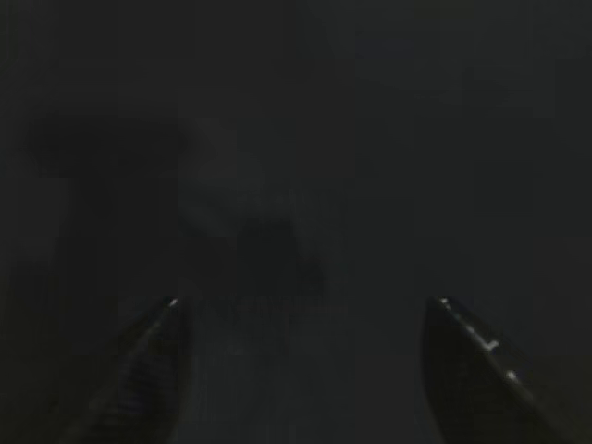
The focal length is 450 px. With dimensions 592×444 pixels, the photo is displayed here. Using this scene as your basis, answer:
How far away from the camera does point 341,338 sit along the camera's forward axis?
0.22m

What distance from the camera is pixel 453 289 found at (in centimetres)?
22.7

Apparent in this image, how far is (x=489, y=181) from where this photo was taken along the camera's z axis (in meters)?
0.24

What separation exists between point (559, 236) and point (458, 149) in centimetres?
6.8

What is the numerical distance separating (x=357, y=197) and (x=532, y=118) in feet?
0.35

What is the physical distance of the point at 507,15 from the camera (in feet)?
0.82

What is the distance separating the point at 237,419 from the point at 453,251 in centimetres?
13.2

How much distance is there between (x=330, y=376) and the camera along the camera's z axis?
216mm

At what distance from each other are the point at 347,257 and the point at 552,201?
0.371 ft

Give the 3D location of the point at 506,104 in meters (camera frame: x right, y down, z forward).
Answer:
(0.113, -0.055, 0.246)

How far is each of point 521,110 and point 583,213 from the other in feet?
0.20

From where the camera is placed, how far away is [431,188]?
0.23 metres

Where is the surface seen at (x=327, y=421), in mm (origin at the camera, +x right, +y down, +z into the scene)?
(15, 100, 213)

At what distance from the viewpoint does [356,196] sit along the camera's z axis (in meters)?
0.23

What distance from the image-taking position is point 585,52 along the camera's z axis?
255 millimetres

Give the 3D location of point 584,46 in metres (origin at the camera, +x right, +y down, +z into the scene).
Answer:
(0.160, -0.089, 0.255)

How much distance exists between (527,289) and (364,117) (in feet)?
0.39

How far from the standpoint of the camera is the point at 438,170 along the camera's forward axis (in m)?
0.24
